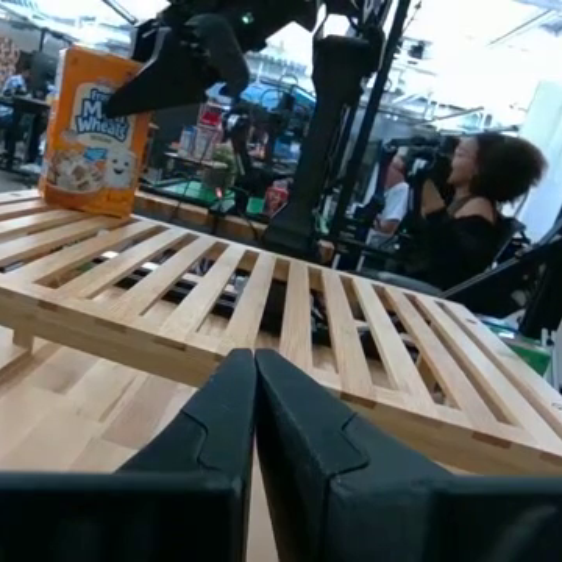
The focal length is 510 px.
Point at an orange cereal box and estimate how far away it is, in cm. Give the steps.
Position in the image: (92, 128)
Endpoints: (83, 210), (111, 54)
Size in pixels = √((111 - 83)² + (210 - 54)²) = 158 px
Physical size ≈ 11.5 cm
Depth = focal length · physical size / size in pixels = 510 · 11.5 / 158 = 37.1 cm
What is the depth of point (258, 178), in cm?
204.1
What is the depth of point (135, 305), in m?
0.240
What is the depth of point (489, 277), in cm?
69.9
